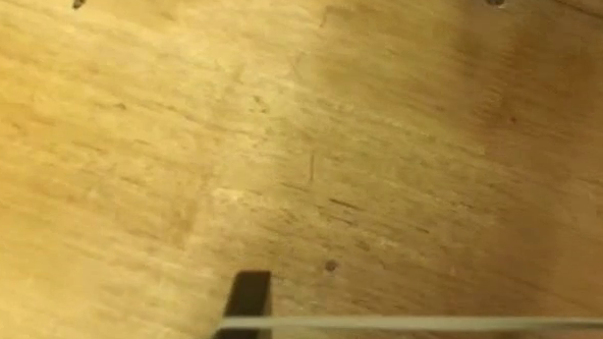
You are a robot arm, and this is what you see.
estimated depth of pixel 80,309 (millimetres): 265
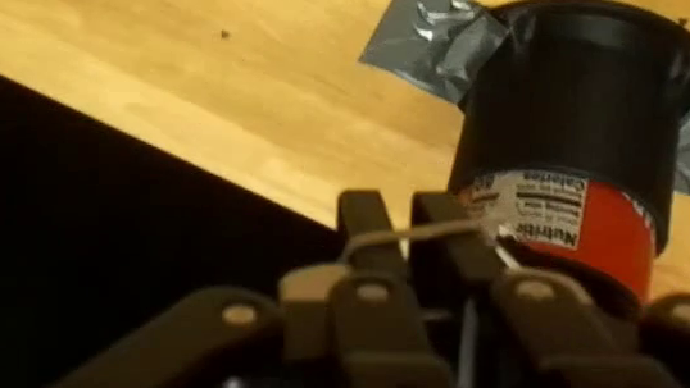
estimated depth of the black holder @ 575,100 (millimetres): 351
